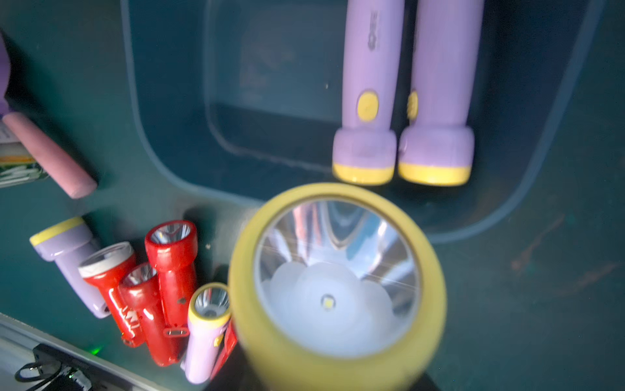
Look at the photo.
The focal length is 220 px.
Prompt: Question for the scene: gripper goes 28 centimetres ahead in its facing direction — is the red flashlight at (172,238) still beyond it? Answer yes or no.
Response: No

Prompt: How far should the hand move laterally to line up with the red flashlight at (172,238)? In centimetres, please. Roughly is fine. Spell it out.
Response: Left by fifteen centimetres

